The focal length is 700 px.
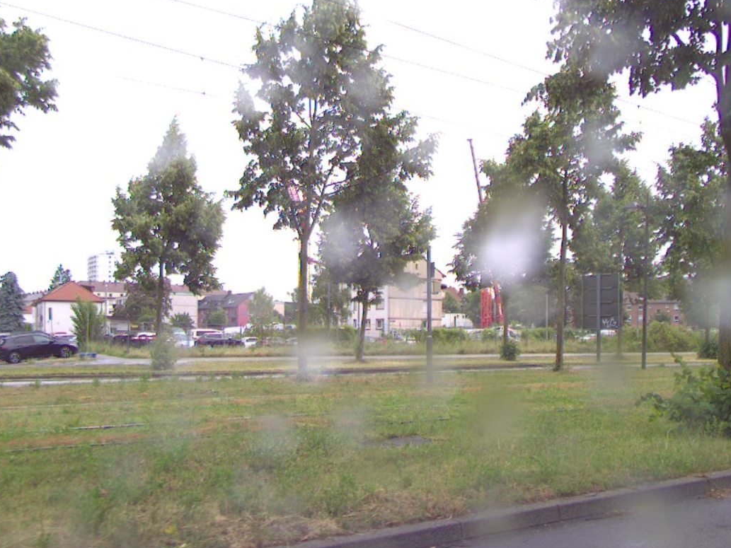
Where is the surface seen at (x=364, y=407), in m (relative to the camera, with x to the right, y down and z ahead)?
(-0.03, 1.93, 10.39)

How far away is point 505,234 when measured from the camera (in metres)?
37.0

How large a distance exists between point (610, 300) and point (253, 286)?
107 feet

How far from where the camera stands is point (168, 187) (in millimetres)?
28082

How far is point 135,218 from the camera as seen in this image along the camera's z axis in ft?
85.6

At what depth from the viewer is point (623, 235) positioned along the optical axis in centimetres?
4643

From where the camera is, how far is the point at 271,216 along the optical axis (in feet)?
66.0

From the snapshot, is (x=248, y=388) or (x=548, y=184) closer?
(x=248, y=388)

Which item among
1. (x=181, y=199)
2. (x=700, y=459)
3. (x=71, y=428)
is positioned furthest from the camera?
(x=181, y=199)

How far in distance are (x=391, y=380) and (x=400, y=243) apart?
18573mm

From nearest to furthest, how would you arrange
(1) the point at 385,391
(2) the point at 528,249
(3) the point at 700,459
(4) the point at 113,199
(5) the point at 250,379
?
1. (3) the point at 700,459
2. (1) the point at 385,391
3. (5) the point at 250,379
4. (4) the point at 113,199
5. (2) the point at 528,249

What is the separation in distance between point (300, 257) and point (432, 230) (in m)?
16.4

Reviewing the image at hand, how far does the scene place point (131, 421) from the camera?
8490 mm

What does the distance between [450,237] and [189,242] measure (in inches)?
718

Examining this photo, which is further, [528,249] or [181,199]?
[528,249]

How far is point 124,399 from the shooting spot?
10592 millimetres

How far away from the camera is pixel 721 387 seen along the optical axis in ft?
29.6

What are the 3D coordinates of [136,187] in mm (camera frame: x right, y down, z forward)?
(-9337, -3417, 27997)

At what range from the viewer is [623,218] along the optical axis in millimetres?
44418

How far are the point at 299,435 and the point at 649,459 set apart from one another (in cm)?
362

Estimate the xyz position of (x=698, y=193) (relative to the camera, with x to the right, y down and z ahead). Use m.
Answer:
(13.13, -3.02, 28.96)

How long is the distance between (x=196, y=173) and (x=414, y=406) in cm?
2125

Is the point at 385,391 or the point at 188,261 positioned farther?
the point at 188,261
